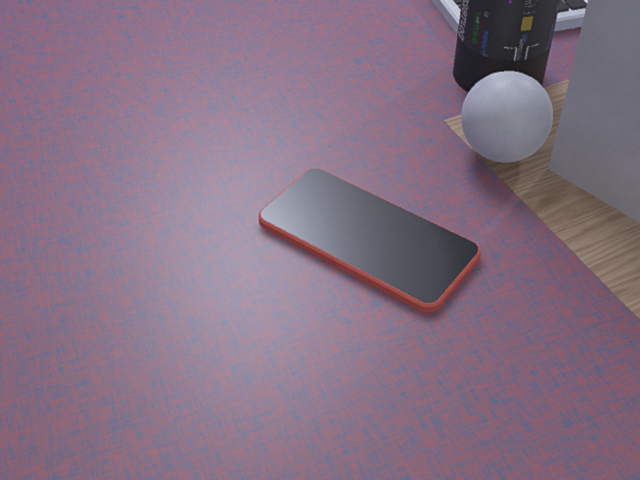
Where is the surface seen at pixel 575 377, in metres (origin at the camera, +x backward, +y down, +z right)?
(-0.558, 0.083, 0.154)

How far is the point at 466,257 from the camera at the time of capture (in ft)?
2.026

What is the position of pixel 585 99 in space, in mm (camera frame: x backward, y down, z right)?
(-635, -96, 182)

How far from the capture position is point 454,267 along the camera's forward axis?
61.1 cm

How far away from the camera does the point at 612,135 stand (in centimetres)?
63.3

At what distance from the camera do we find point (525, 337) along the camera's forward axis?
58.0cm

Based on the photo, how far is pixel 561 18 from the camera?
0.819 metres

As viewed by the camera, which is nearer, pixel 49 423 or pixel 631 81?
pixel 49 423

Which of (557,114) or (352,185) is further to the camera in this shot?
(557,114)

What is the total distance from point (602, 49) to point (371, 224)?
191 millimetres

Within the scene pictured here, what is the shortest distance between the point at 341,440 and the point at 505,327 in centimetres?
13.4

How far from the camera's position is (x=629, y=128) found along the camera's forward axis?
619 millimetres

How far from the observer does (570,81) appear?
2.091ft

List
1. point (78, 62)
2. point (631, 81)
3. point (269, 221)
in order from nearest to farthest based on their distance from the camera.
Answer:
point (631, 81) → point (269, 221) → point (78, 62)

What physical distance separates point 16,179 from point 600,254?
422 mm

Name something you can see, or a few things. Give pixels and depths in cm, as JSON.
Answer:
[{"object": "phone", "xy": [371, 238], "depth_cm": 63.0}]

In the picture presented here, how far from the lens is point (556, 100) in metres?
0.755

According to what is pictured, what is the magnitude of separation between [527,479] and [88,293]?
0.978 ft
